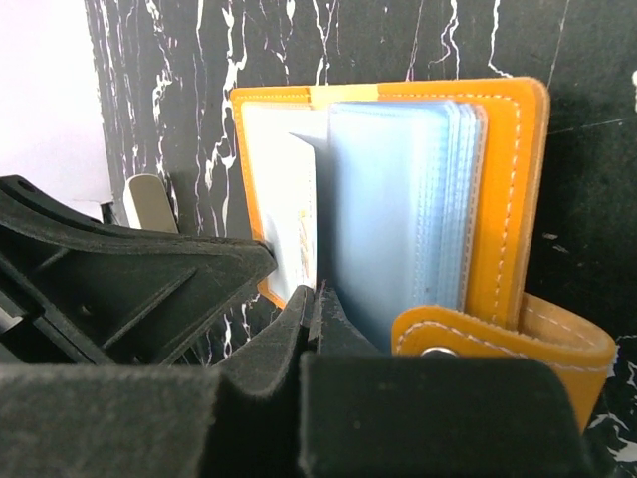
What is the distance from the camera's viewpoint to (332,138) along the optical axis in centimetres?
13.1

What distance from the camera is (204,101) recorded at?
0.254 metres

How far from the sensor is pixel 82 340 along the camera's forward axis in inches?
6.57

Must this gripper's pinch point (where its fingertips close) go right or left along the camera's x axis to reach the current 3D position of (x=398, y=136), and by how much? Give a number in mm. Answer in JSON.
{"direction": "right", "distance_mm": 20}

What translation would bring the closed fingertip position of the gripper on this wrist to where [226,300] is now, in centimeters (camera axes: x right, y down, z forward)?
(-4.0, 0.8, 4.7)

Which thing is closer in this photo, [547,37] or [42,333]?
[547,37]

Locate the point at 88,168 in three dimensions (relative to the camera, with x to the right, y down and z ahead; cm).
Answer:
(-32.0, -9.7, 61.2)

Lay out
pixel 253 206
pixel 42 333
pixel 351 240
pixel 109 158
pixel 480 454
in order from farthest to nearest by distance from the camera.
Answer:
1. pixel 109 158
2. pixel 253 206
3. pixel 42 333
4. pixel 351 240
5. pixel 480 454

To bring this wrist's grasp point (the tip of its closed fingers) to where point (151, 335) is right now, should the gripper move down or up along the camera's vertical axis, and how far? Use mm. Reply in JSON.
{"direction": "down", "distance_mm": 22}

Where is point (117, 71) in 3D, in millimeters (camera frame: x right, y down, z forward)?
(-193, -161, 423)

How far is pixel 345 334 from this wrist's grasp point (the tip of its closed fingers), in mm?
55

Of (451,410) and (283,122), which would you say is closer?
(451,410)

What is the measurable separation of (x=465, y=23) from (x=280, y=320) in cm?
8.6

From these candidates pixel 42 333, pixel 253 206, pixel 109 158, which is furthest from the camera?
pixel 109 158

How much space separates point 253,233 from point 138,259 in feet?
0.179

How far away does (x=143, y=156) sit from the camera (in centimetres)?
40.2

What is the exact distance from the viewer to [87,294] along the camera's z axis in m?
0.177

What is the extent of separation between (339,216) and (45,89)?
1.835ft

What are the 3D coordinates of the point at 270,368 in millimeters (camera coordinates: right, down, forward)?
(-8, 23, 76)

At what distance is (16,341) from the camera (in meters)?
0.158

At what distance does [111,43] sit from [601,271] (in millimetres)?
461

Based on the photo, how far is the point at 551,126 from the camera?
0.301 feet

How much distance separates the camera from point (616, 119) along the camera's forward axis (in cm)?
8.1

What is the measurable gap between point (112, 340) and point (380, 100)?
0.458ft

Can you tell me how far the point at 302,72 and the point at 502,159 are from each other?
0.107 meters

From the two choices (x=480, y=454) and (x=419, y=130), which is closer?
(x=480, y=454)

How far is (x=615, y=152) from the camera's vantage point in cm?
8.2
